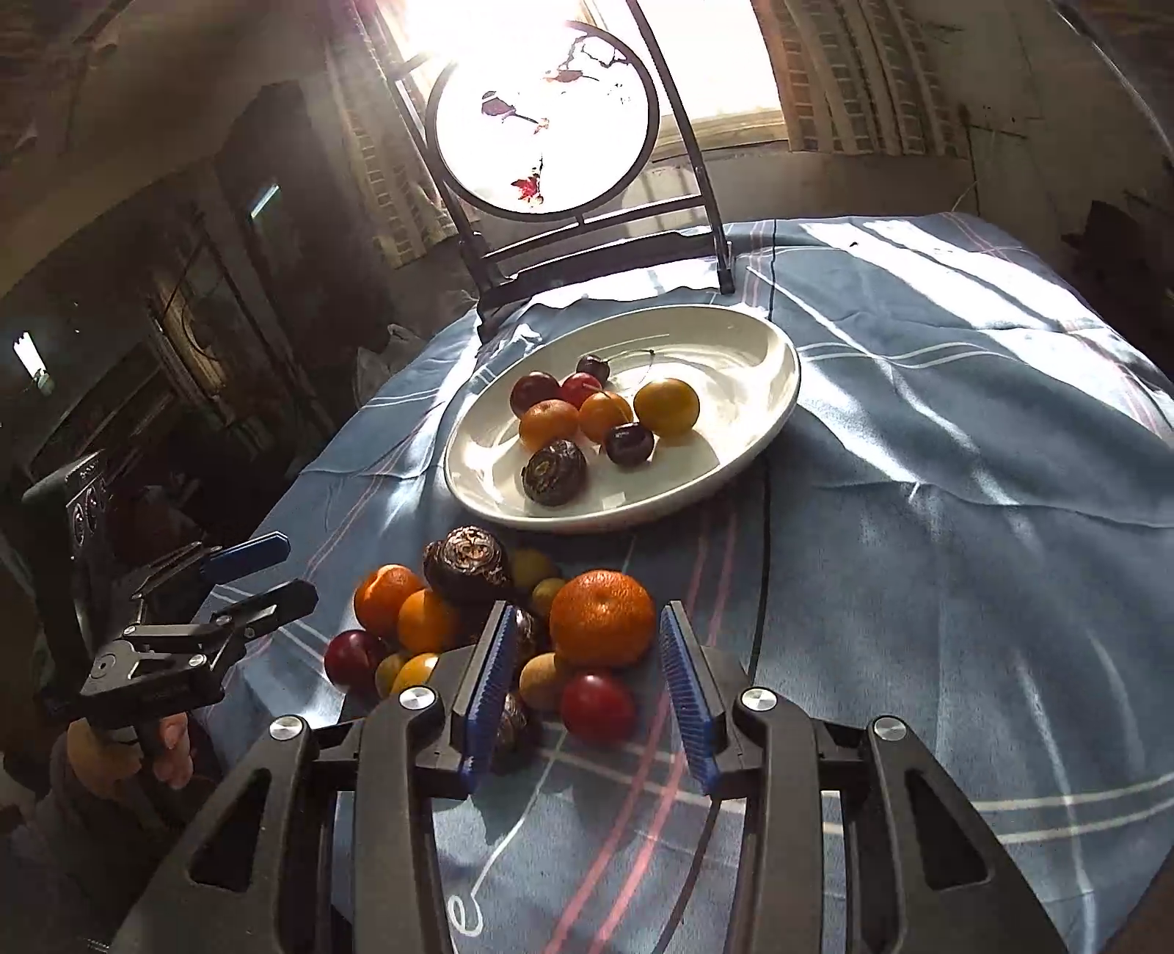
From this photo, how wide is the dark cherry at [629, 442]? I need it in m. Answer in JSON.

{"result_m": 0.031}

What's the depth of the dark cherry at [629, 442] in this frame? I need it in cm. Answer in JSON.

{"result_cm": 26.8}

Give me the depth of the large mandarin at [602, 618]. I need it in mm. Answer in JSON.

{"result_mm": 175}

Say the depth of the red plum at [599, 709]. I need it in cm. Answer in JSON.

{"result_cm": 15.6}

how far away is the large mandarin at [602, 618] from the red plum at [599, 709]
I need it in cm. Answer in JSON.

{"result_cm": 3.6}

